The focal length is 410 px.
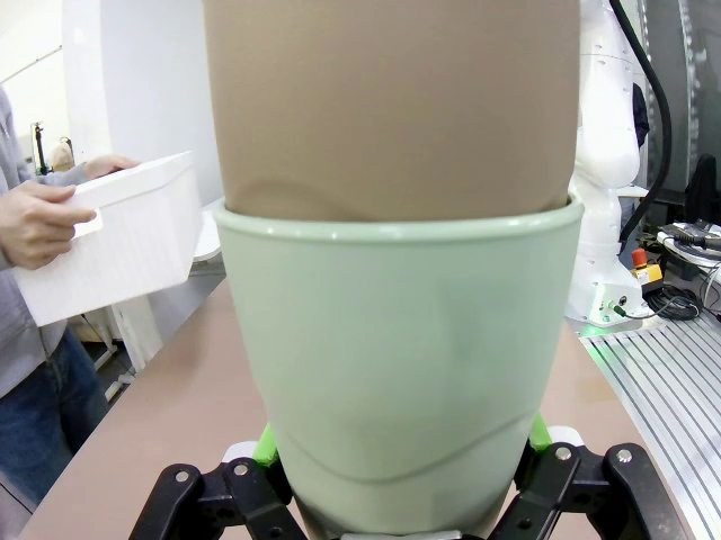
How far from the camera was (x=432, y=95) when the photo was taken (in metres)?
0.051

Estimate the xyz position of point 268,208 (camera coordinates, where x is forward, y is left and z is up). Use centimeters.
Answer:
(6.3, 1.5, 1.1)

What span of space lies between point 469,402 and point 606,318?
839mm

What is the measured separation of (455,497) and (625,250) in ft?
3.354

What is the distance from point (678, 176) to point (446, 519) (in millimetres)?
4387

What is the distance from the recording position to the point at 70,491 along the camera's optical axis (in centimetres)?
30.3

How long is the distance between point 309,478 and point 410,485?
0.024 metres

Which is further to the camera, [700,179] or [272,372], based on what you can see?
[700,179]

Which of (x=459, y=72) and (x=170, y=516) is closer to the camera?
(x=459, y=72)

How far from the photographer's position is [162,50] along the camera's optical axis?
6.541 feet

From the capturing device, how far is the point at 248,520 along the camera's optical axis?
0.252 feet

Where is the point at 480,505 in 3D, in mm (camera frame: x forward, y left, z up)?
(88, -30, -57)

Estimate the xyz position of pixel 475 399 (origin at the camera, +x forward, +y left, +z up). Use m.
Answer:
(0.070, -0.021, -0.022)

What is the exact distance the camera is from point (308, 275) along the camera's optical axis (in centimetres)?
6.1

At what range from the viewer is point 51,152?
2.004m

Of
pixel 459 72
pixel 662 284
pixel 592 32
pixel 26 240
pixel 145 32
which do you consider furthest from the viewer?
pixel 145 32

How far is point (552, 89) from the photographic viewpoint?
53 mm

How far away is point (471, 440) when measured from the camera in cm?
7.5

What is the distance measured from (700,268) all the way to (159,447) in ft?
3.854

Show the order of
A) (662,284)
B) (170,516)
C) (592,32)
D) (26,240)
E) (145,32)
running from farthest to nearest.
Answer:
(145,32)
(662,284)
(592,32)
(26,240)
(170,516)

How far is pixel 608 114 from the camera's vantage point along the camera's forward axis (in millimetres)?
593

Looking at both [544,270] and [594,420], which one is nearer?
[544,270]

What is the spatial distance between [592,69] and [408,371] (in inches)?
30.82
